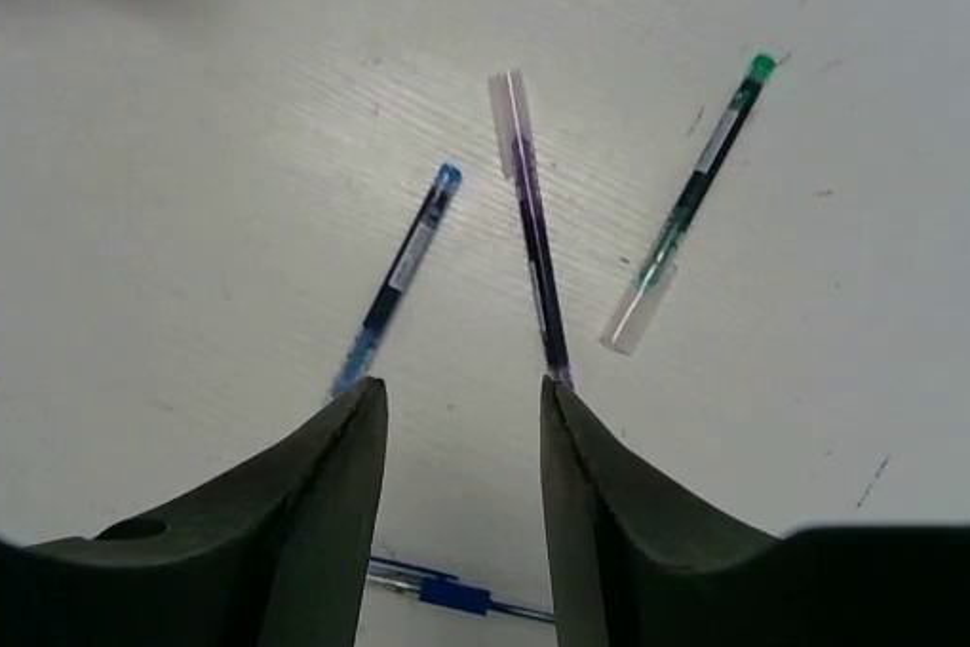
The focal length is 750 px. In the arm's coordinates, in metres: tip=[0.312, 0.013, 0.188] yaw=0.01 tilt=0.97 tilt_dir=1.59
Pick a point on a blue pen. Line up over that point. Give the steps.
Blue pen: pixel (426, 223)
Where the gripper would land: (485, 383)
Offset right in the image ≈ -0.025 m
Offset up in the image ≈ 0.068 m
Image right, in the arm's axes = (cos(yaw), sin(yaw)) = (cos(0.01), sin(0.01)) = (1.000, 0.010)
Image up, in the arm's axes = (-sin(yaw), cos(yaw)) = (-0.010, 1.000)
Move = offset right · image right + offset up · image up = -0.025 · (1.000, 0.010) + 0.068 · (-0.010, 1.000) = (-0.026, 0.068) m
Goal = tip + move = (0.312, 0.013) + (-0.026, 0.068) = (0.286, 0.081) m
Distance to move = √((-0.026)² + 0.068²) = 0.073 m
Already lined up (within 0.02 m)? 0.073 ≥ 0.02, so no
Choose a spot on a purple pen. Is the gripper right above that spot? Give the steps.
Purple pen: pixel (506, 90)
Where the gripper would land: (485, 383)
Offset right in the image ≈ 0.008 m
Offset up in the image ≈ 0.129 m
Image right, in the arm's axes = (cos(yaw), sin(yaw)) = (cos(0.01), sin(0.01)) = (1.000, 0.010)
Image up, in the arm's axes = (-sin(yaw), cos(yaw)) = (-0.010, 1.000)
Move = offset right · image right + offset up · image up = 0.008 · (1.000, 0.010) + 0.129 · (-0.010, 1.000) = (0.007, 0.129) m
Goal = tip + move = (0.312, 0.013) + (0.007, 0.129) = (0.319, 0.142) m
Distance to move = √(0.007² + 0.129²) = 0.129 m
Lined up (within 0.02 m)? 0.129 ≥ 0.02, so no
